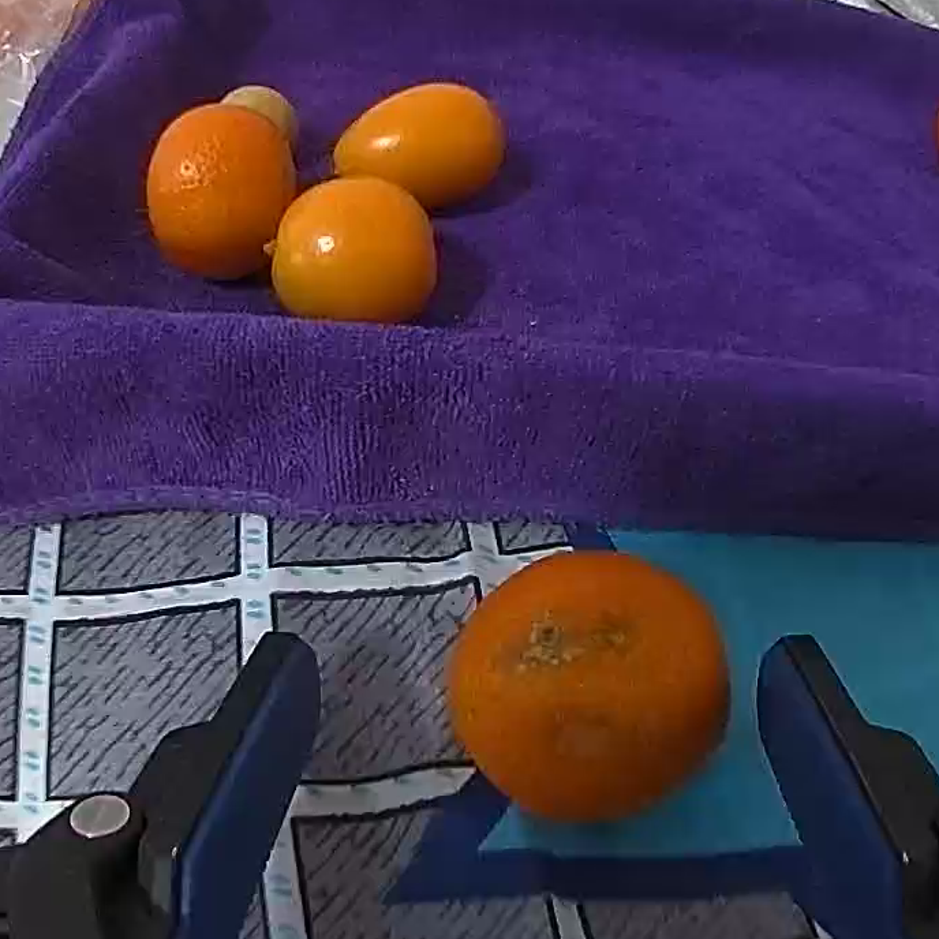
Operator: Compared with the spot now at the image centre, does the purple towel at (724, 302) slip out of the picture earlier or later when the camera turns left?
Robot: earlier
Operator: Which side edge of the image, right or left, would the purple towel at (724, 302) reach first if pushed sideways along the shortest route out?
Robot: right
